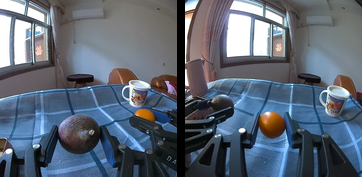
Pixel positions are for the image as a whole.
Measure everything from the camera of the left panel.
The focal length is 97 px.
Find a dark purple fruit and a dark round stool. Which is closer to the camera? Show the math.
Dark purple fruit: at (79, 134), depth ≈ 9.2 cm
Dark round stool: at (80, 78), depth ≈ 201.3 cm
Depths: 9.2 < 201.3
Closer: dark purple fruit
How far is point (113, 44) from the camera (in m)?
1.981
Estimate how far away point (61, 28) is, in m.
2.075
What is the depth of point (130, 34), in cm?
172.2
